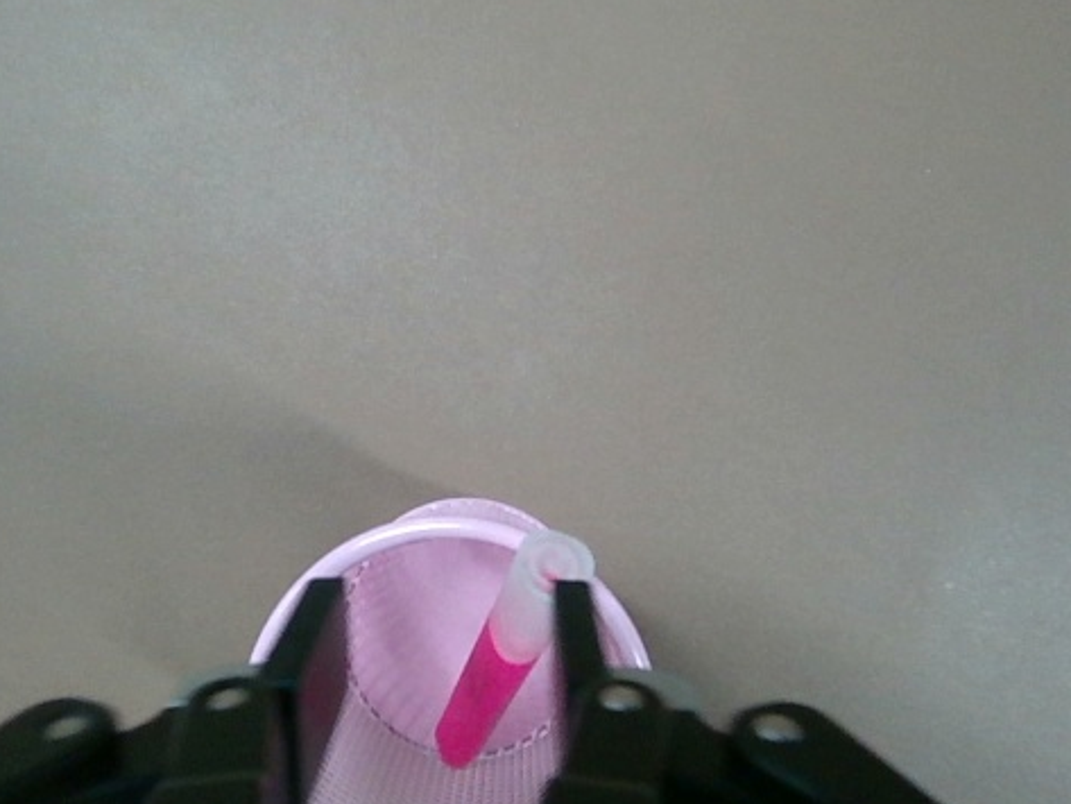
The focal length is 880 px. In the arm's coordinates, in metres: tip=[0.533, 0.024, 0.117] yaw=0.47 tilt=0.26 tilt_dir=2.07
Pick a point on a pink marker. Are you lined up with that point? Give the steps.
Pink marker: at (501, 678)
Going straight down, the gripper lands at: (474, 597)
Offset right in the image ≈ 0.010 m
Offset up in the image ≈ -0.007 m
Image right, in the arm's axes = (cos(yaw), sin(yaw)) = (cos(0.47), sin(0.47)) = (0.892, 0.453)
Image up, in the arm's axes = (-sin(yaw), cos(yaw)) = (-0.453, 0.892)
Move = offset right × image right + offset up × image up = 0.010 × (0.892, 0.453) + (-0.007) × (-0.453, 0.892) = (0.012, -0.002) m
New position = tip + move = (0.533, 0.024) + (0.012, -0.002) = (0.545, 0.022) m
Distance to move = √(0.012² + (-0.002)²) = 0.012 m
Lined up (within 0.02 m)? 0.012 < 0.02, so yes
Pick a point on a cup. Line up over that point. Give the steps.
Cup: at (395, 700)
Going straight down, the gripper lands at: (474, 597)
Offset right in the image ≈ -0.026 m
Offset up in the image ≈ -0.031 m
Image right, in the arm's axes = (cos(yaw), sin(yaw)) = (cos(0.47), sin(0.47)) = (0.892, 0.453)
Image up, in the arm's axes = (-sin(yaw), cos(yaw)) = (-0.453, 0.892)
Move = offset right × image right + offset up × image up = -0.026 × (0.892, 0.453) + (-0.031) × (-0.453, 0.892) = (-0.009, -0.039) m
New position = tip + move = (0.533, 0.024) + (-0.009, -0.039) = (0.524, -0.015) m
Distance to move = √((-0.009)² + (-0.039)²) = 0.040 m
Lined up before the move (within 0.02 m)? 0.040 ≥ 0.02, so no
